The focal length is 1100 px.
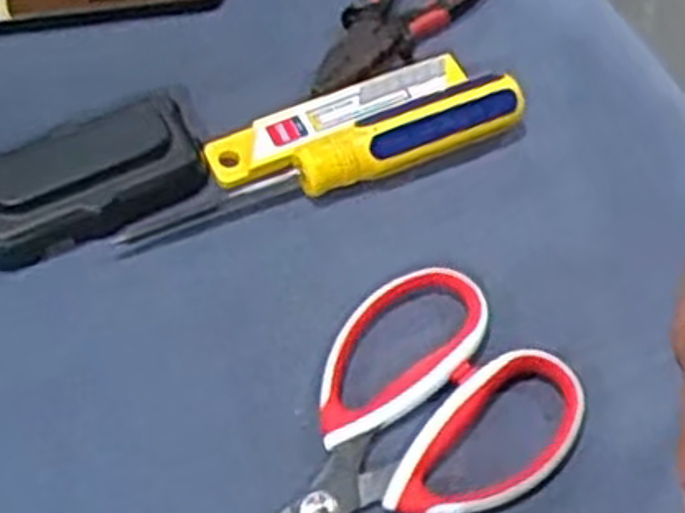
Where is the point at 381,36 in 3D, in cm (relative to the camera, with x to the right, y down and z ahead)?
(1.9, -11.0, 55.0)

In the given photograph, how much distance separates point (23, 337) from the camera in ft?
1.518

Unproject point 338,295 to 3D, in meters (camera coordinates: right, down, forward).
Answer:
(-0.002, 0.017, 0.489)

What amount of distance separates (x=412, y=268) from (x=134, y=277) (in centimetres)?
12.4

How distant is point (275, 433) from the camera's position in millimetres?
452

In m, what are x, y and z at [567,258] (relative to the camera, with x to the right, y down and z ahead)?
(0.103, 0.001, 0.511)

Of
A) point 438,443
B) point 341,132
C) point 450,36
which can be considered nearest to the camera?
point 438,443

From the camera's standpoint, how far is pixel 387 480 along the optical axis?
1.438ft

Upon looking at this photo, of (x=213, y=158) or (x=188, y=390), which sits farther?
(x=213, y=158)

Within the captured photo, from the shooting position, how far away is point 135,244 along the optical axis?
48.8 centimetres

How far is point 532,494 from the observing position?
446mm

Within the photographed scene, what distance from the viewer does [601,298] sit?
1.644 ft

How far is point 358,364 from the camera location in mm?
468

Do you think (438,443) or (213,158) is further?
(213,158)

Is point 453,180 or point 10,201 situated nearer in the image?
point 10,201

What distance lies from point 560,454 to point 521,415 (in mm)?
23

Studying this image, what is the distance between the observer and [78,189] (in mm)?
476

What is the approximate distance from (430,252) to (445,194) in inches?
1.23

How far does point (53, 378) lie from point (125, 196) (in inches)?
3.40

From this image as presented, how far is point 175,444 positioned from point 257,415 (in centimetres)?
3.5

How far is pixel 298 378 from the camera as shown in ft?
1.528

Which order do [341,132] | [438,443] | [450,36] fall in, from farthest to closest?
[450,36] > [341,132] > [438,443]

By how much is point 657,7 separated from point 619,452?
4.279ft
